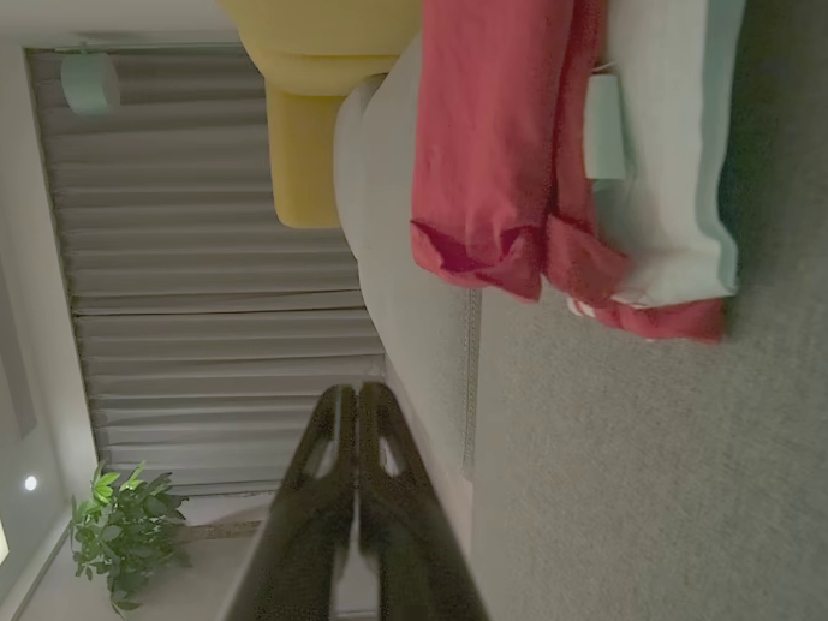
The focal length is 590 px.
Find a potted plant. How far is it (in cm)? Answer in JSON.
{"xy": [129, 519], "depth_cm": 336.5}
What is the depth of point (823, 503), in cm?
12.8
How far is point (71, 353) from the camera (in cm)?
387.2
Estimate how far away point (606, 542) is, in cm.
21.7
